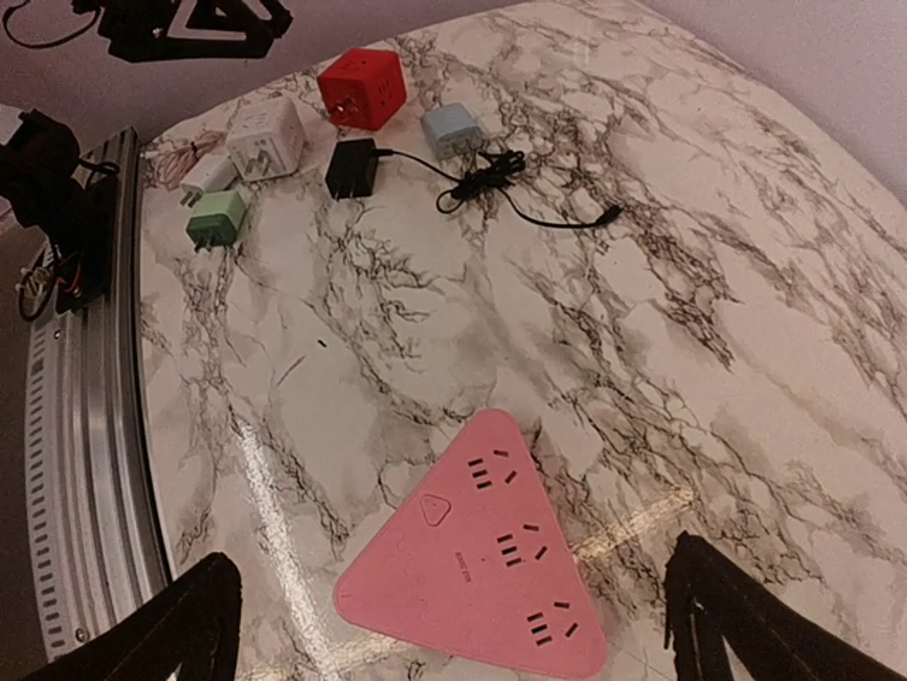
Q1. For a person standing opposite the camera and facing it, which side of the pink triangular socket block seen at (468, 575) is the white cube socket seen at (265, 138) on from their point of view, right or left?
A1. Right

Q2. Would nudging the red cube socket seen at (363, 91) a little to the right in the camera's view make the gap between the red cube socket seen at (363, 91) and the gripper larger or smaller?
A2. Smaller

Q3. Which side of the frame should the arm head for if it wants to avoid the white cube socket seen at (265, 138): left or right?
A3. Right

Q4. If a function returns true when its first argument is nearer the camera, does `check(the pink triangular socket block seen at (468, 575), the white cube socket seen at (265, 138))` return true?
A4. Yes

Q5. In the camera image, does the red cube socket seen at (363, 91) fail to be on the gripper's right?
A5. Yes

